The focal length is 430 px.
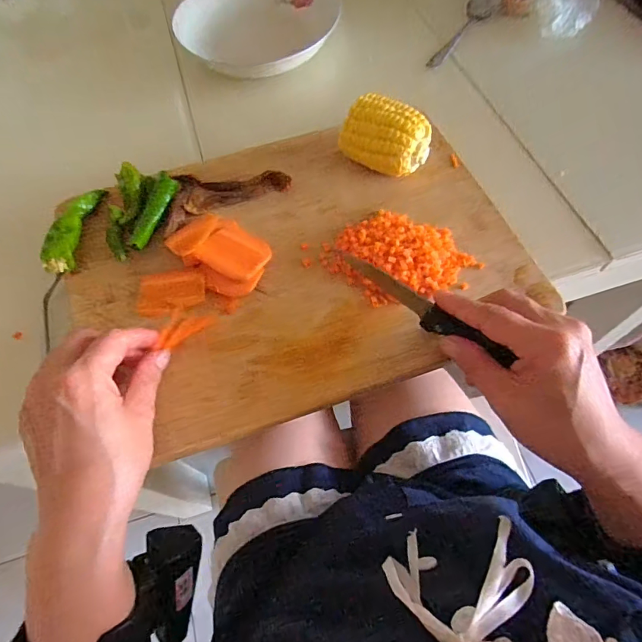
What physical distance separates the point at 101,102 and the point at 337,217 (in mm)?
749

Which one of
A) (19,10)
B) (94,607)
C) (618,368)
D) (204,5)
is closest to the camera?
(94,607)

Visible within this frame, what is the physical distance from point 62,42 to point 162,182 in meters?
0.65

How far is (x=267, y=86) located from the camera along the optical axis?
531 mm

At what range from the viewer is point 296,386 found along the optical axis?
0.30 metres

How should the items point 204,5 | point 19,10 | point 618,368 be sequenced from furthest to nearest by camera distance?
1. point 618,368
2. point 19,10
3. point 204,5

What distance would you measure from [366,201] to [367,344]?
0.442 feet

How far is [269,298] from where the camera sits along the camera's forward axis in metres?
0.33

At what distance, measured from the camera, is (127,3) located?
0.80 m

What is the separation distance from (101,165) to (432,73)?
0.70m

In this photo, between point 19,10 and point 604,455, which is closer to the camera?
point 604,455

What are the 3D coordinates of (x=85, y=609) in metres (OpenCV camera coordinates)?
(-0.117, 0.143, 0.214)

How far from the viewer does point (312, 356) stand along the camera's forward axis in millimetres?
308

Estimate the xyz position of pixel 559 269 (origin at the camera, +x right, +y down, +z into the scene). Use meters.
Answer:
(0.214, -0.046, 0.388)

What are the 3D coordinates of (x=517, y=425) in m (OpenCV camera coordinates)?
(0.114, 0.061, 0.251)

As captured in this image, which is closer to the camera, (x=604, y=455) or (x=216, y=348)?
(x=604, y=455)

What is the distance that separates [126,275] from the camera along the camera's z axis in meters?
0.34

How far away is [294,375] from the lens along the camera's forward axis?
0.30 metres

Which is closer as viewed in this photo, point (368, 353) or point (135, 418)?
point (135, 418)

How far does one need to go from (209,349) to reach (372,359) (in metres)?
0.12

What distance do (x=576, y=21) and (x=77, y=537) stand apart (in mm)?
666

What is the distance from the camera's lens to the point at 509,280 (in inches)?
12.95

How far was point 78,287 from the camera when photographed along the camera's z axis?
0.34 metres
